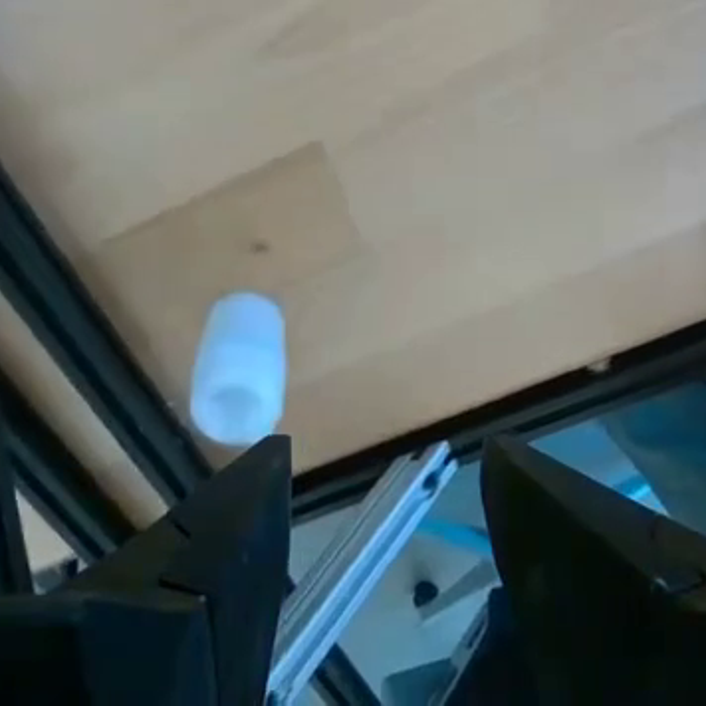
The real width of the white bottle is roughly 0.032 meters.
